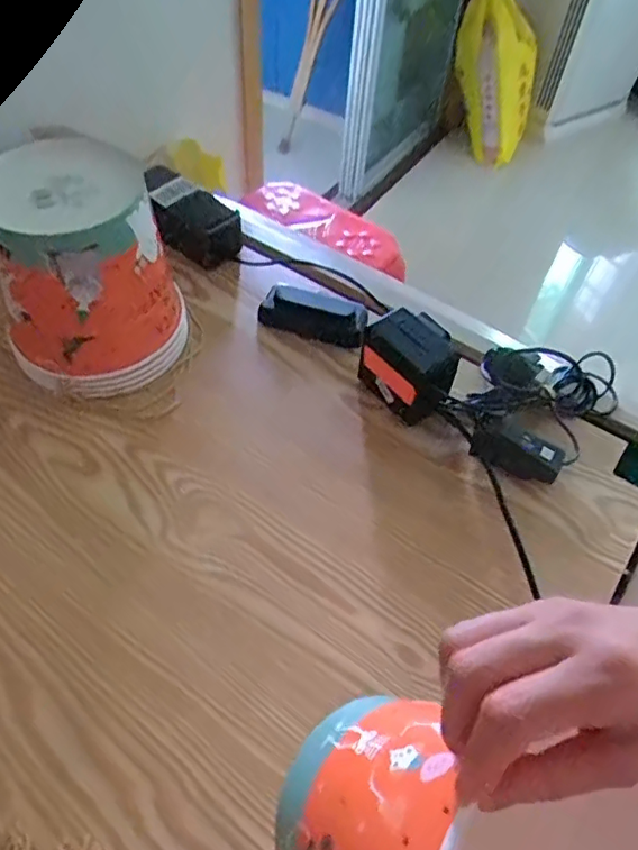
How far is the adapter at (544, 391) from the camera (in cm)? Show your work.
Opposite edges: (440, 409), (616, 408)
Physical size ≈ 16.0 cm
Size in the image = √((616 - 440)² + (409 - 408)²) = 176 px
Focal length ≈ 630 px
Depth = focal length × physical size / size in the image = 630 × 16.0 / 176 = 57.3 cm
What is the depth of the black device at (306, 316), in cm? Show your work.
Opposite edges: (260, 303), (365, 328)
Physical size ≈ 11.0 cm
Size in the image = √((365 - 260)² + (328 - 303)²) = 108 px
Depth = focal length × physical size / size in the image = 630 × 11.0 / 108 = 64.2 cm
